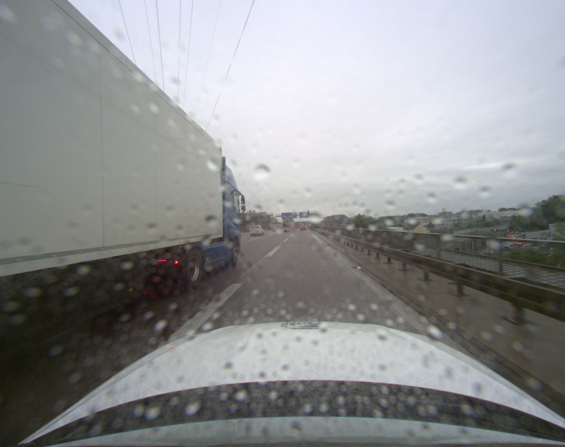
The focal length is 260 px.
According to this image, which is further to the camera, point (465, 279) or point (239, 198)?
point (239, 198)

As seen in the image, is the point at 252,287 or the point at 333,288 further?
the point at 252,287

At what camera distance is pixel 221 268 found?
8503 millimetres

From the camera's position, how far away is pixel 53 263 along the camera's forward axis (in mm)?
2760

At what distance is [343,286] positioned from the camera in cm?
628

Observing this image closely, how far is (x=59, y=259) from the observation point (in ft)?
9.22

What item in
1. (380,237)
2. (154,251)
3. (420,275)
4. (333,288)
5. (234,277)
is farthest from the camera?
(380,237)

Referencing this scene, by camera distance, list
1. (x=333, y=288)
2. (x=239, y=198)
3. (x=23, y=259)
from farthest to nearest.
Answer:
(x=239, y=198), (x=333, y=288), (x=23, y=259)

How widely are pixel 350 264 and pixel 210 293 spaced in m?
5.48

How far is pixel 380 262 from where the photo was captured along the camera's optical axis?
9.09m

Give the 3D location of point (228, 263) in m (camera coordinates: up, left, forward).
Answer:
(-1.39, 1.89, 9.13)

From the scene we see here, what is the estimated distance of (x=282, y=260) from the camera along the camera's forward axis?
11539 mm

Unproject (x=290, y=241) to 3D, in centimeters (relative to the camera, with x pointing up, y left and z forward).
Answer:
(-167, -82, 2340)

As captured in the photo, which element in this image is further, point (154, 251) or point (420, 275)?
point (420, 275)

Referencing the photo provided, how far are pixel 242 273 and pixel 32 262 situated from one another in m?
6.12

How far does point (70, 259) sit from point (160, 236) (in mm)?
1864

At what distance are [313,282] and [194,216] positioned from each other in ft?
11.2

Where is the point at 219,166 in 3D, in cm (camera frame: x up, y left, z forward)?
(189, 210, 880)

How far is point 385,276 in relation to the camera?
676cm

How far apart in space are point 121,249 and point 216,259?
13.7 ft

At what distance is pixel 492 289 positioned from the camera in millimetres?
3399

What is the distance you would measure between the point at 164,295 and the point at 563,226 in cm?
3838

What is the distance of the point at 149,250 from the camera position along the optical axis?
398 cm
